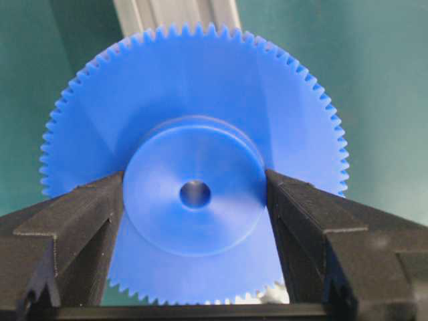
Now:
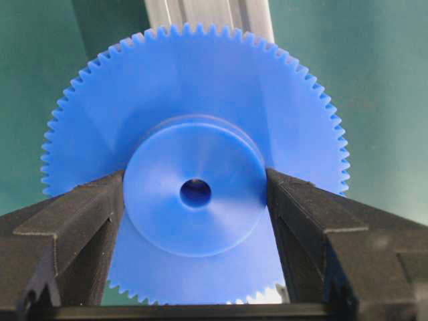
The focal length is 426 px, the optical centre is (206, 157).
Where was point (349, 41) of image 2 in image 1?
[318, 52]
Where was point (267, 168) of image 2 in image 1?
moved
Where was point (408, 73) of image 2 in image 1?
[378, 80]
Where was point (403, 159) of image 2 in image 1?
[380, 164]
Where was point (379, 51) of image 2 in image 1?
[348, 60]
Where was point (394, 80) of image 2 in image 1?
[365, 88]
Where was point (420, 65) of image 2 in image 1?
[389, 72]
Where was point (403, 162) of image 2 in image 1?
[380, 167]
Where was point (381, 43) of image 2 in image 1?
[349, 52]
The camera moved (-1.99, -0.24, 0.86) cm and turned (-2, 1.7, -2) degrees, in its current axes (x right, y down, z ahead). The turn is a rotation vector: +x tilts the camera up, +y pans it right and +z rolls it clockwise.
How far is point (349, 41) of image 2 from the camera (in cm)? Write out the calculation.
In image 1: (318, 52)
Lens distortion: small
Without the rotation = (318, 52) rotated by (2, -1.7, 2) degrees = (309, 41)
Shift in x = 309 - 349 = -40 px
Pixels from centre = 309 - 206 = 103 px
Depth = (focal length · move right - pixels from centre · move ahead) / shift = (426 · (-1.99) - 103 · 0.86) / (-40) = (-847.74 - 88.58) / (-40) = -936.32 / (-40) = 23.4 cm
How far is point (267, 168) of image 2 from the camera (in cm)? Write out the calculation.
In image 1: it moved, so can't triangulate
Depth by eye ≈ 15.8 cm
